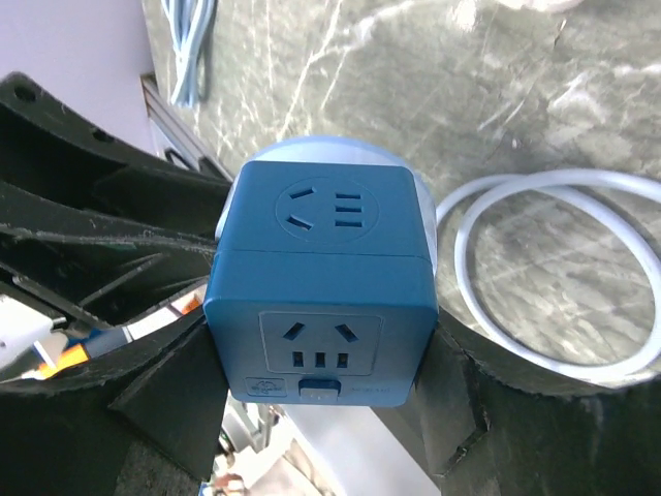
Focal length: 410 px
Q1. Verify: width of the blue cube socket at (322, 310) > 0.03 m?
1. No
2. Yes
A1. 2

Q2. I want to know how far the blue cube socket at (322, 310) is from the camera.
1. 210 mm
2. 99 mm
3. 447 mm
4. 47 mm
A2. 2

